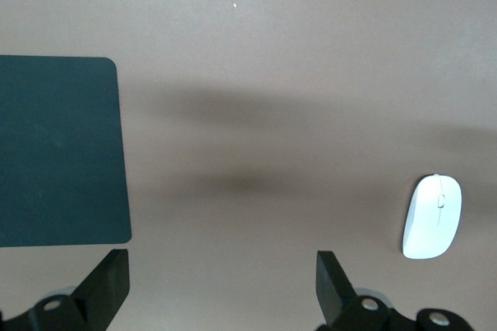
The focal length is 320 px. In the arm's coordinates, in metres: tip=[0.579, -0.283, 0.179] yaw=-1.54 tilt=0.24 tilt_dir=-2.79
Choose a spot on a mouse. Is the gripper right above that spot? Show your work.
Mouse: at (434, 209)
Spot straight below the gripper: (219, 141)
Gap right in the image ≈ 0.241 m
Gap up in the image ≈ -0.086 m
Image right, in the arm's axes = (cos(yaw), sin(yaw)) = (cos(-1.54), sin(-1.54)) = (0.031, -1.000)
Image up, in the arm's axes = (-sin(yaw), cos(yaw)) = (1.000, 0.031)
Move = gap right × image right + gap up × image up = 0.241 × (0.031, -1.000) + (-0.086) × (1.000, 0.031) = (-0.079, -0.244) m
New position = tip + move = (0.579, -0.283) + (-0.079, -0.244) = (0.500, -0.527) m
Distance to move = √((-0.079)² + (-0.244)²) = 0.256 m
Lined up (within 0.02 m)? 0.256 ≥ 0.02, so no
